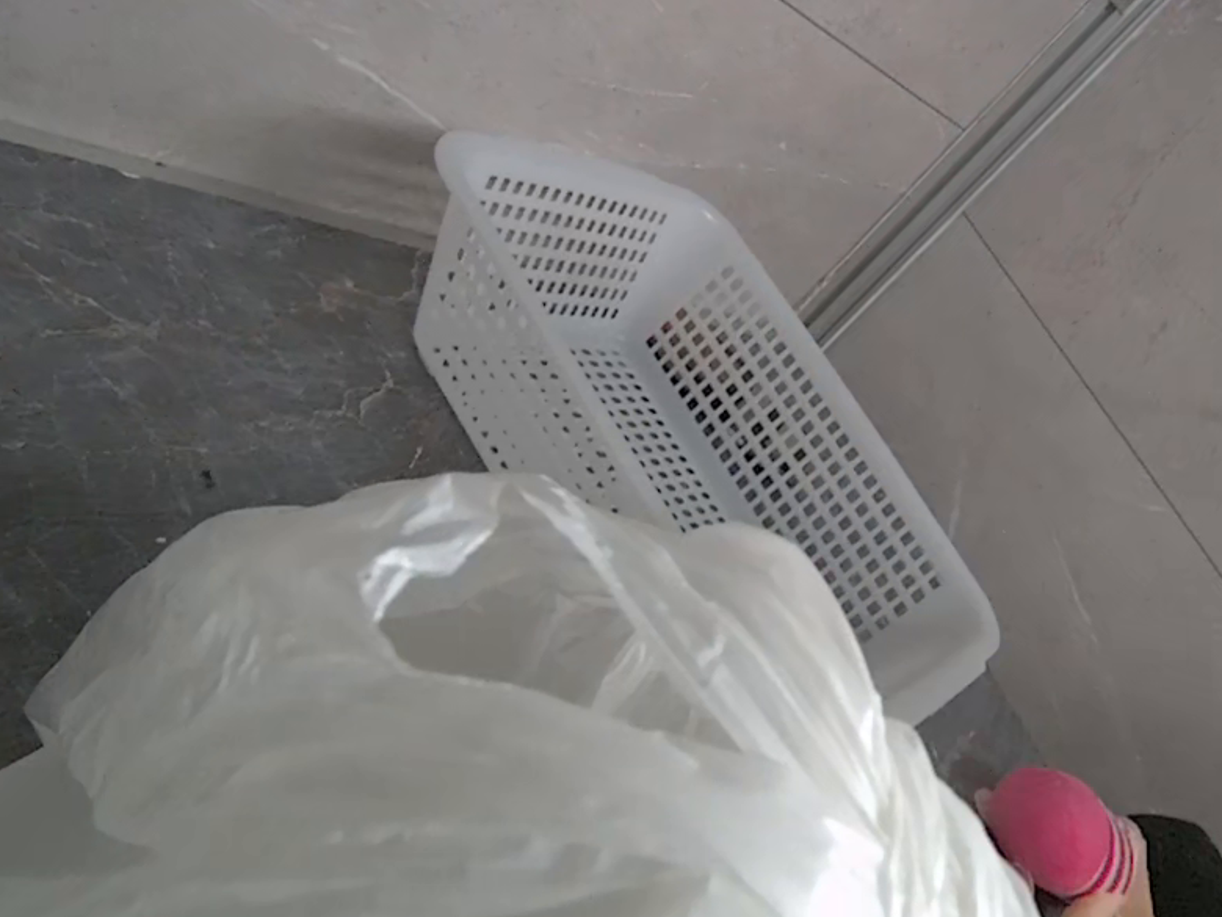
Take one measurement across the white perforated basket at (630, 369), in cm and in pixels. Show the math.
Actual size ≈ 35.0 cm
Opposite edges: (440, 237), (957, 555)
Apparent size = √((957 - 440)² + (555 - 237)²) = 607 px
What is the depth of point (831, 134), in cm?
84.6
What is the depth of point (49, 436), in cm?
39.8
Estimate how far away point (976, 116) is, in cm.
93.0
